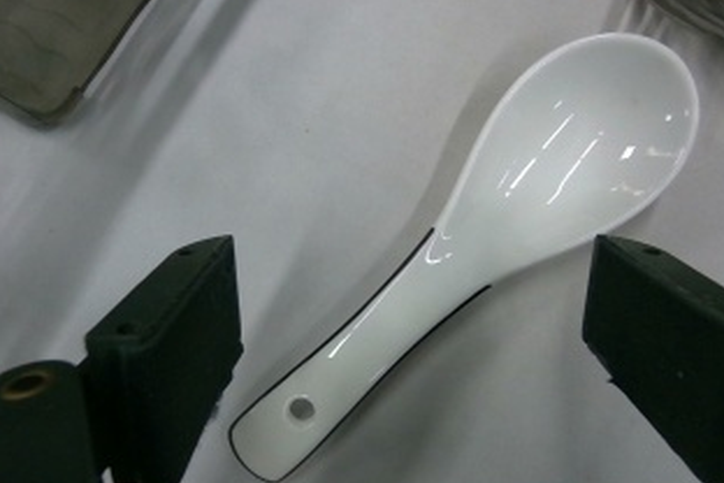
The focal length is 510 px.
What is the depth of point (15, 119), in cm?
13.1
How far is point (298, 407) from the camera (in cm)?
11.4
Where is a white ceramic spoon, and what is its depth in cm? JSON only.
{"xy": [532, 205], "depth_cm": 12.3}
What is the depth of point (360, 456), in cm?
11.9
